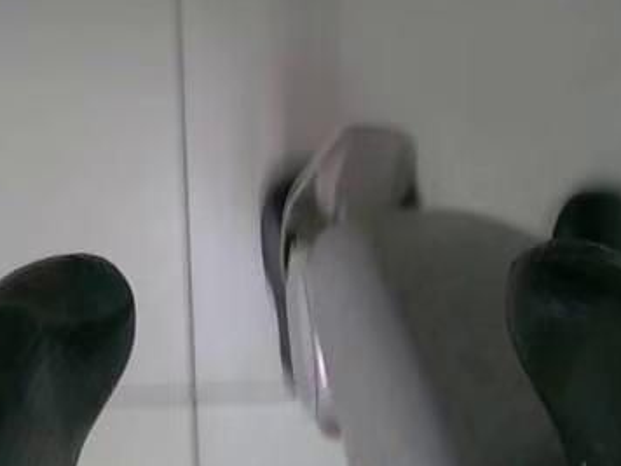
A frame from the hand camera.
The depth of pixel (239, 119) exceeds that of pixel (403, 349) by 17.2 inches.
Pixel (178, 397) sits 24.0 inches from the camera.
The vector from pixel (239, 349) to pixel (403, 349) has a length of 19.0 inches.
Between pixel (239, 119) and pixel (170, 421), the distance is 10.8 inches.
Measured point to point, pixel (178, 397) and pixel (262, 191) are 7.8 inches apart.
